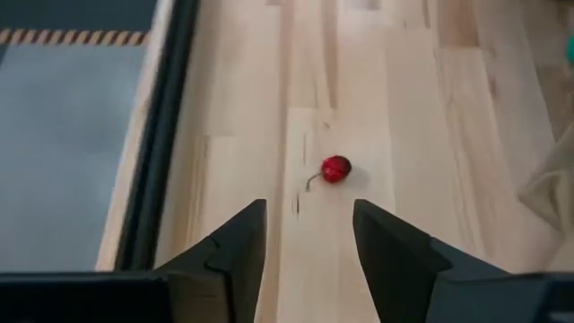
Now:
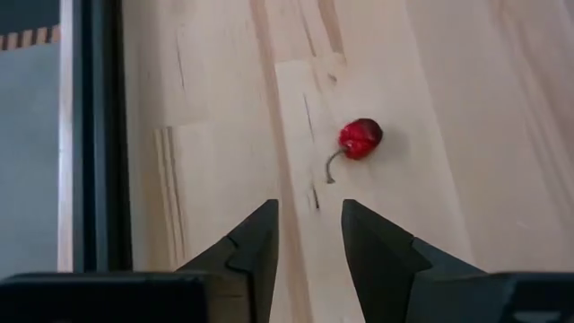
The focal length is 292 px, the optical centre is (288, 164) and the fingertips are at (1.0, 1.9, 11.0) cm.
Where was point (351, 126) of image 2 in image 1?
[330, 159]
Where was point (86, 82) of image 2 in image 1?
[160, 92]
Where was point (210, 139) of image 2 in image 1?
[233, 150]
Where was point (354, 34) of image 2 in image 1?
[348, 99]
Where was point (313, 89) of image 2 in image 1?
[311, 130]
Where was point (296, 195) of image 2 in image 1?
[285, 200]
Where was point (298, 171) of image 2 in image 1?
[289, 183]
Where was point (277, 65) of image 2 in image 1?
[290, 109]
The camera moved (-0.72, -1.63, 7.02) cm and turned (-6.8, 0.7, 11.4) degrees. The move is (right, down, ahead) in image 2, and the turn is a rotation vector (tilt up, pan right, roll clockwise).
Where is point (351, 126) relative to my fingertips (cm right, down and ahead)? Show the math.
Same point in image 1: (330, 159)
Lens distortion: small
Corrected for the turn = (330, 159) rotated by (6.8, -0.7, -11.4) degrees = (322, 116)
Parallax in x = 322 - 351 = -29 px
Pixels from centre = 322 - 288 = 34 px
Depth = (focal length · move right - pixels from centre · move ahead) / parallax = (292 · (-0.72) - 34 · 7.02) / (-29) = (-210.24 - 238.68) / (-29) = -448.92 / (-29) = 15.5 cm
Right of the camera = (x - centre x) · depth / focal length = (351 - 288) · 15.5 / 292 = 3.3 cm
Down from the camera = (y - centre y) · depth / focal length = (126 - 164) · 15.5 / 292 = -2.0 cm
Offset = (right, down, depth) - fingertips = (3.3, -2.0, 15.5) - (1.0, 1.9, 11.0) = (2.3, -3.9, 4.5) cm
If I closed now, would that point be between the fingertips? no
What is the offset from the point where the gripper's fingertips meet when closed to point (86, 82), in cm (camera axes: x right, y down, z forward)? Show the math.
Same point in image 1: (160, 92)
Lens distortion: small
Corrected for the turn = (160, 92) rotated by (6.8, -0.7, -11.4) degrees = (136, 82)
Parallax in x = 136 - 86 = 50 px
Pixels from centre = 136 - 288 = -152 px
Depth = (focal length · move right - pixels from centre · move ahead) / parallax = (292 · (-0.72) - (-152) · 7.02) / 50 = (-210.24 - (-1067.04)) / 50 = 856.8 / 50 = 17.1 cm
Right of the camera ≈ -12.0 cm
Down from the camera ≈ -4.9 cm
Offset = (right, down, depth) - fingertips = (-12.0, -4.9, 17.1) - (1.0, 1.9, 11.0) = (-13.0, -6.8, 6.1) cm
If I closed now, would that point be between the fingertips? no
